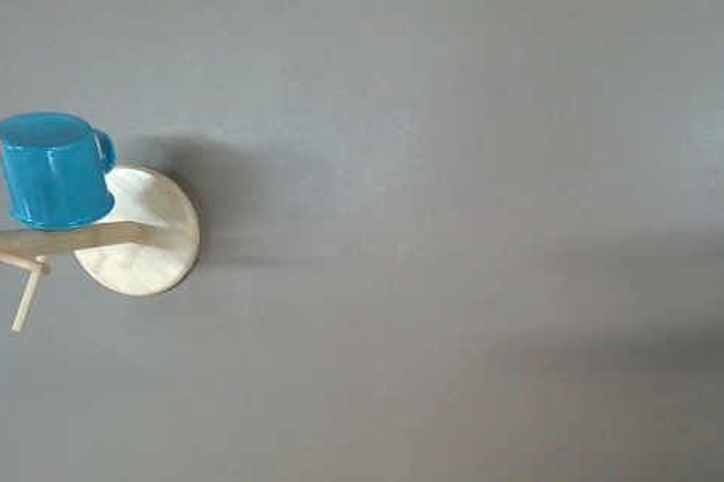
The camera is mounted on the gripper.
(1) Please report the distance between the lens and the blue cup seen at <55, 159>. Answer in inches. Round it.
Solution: Roughly 17 in from the viewpoint.
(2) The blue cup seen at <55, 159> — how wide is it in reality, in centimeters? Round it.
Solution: About 8 cm.
